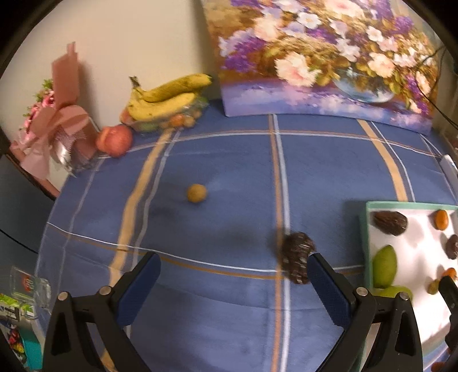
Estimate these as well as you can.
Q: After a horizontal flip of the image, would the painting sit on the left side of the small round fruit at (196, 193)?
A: Yes.
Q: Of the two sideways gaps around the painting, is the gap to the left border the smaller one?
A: No.
